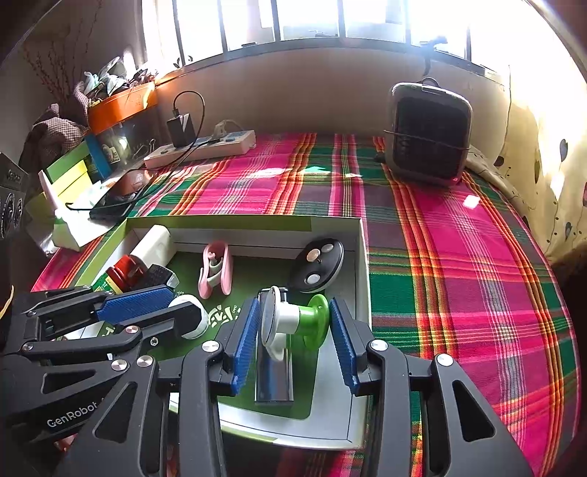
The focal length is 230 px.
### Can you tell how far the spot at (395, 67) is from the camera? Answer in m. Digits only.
0.31

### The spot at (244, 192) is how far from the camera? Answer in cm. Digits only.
27

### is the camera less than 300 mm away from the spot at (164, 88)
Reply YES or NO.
NO

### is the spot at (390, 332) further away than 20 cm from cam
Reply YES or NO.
NO

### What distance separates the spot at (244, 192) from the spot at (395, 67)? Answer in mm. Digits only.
396

